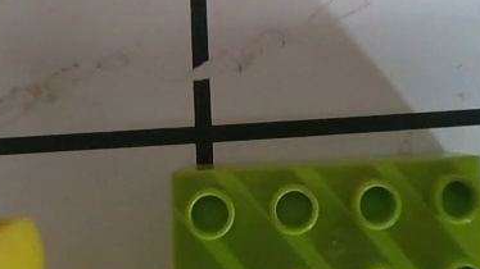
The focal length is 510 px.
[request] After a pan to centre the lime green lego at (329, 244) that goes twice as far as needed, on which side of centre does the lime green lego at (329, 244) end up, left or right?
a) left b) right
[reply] a)
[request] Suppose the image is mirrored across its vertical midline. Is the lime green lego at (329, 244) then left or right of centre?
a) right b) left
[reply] b)
